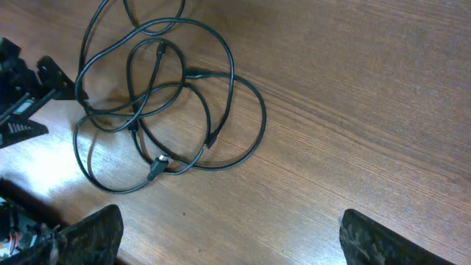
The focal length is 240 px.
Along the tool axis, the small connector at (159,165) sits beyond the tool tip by 24.1 cm.
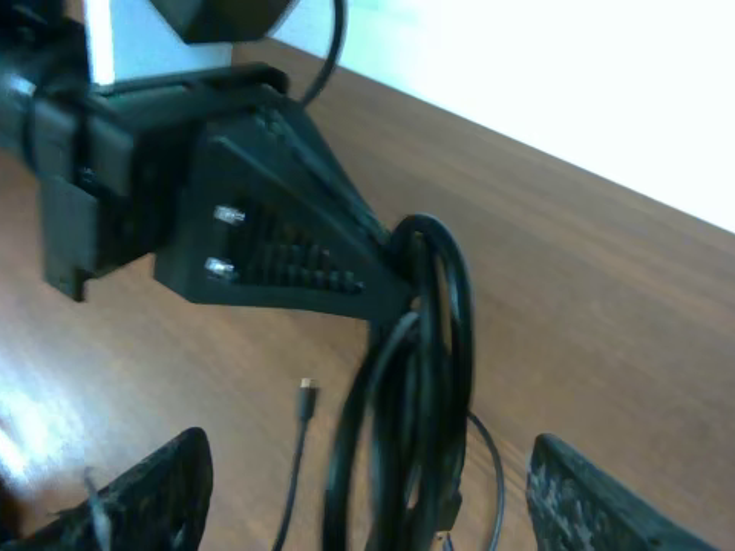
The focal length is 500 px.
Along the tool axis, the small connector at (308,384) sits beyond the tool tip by 32.4 cm.
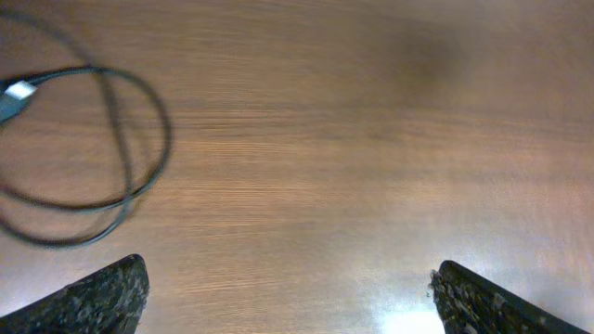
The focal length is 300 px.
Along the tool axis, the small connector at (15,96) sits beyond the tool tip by 23.8 cm.
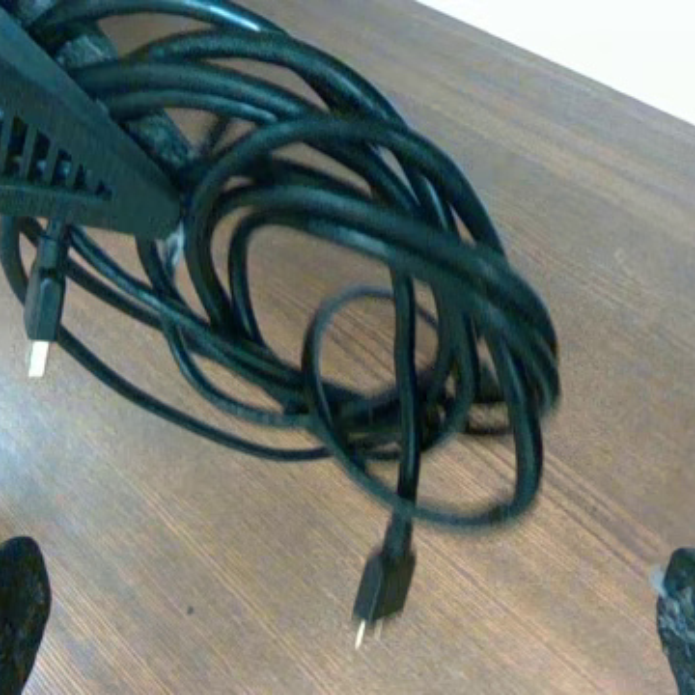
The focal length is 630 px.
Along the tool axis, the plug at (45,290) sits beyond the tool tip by 8.3 cm.
